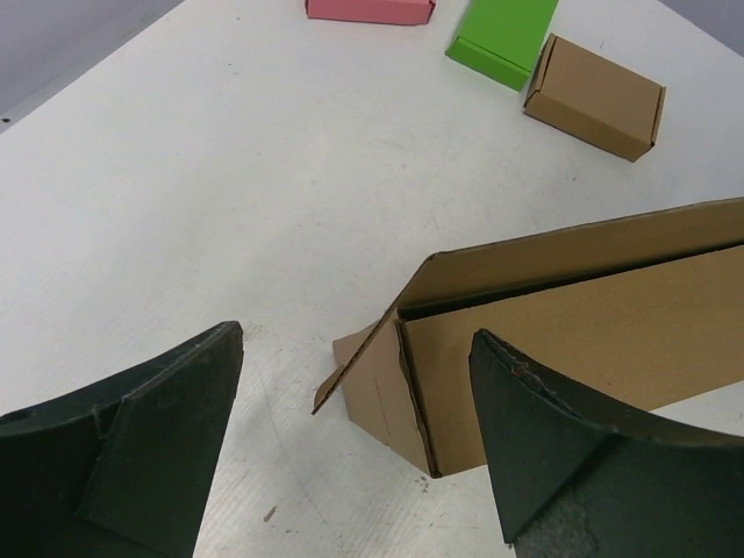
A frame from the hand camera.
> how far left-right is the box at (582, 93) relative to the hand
21.1 cm right
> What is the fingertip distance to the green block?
around 42.8 cm
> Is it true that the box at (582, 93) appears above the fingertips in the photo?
yes
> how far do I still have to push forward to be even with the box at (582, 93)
around 35.2 cm
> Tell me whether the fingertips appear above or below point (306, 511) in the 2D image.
above
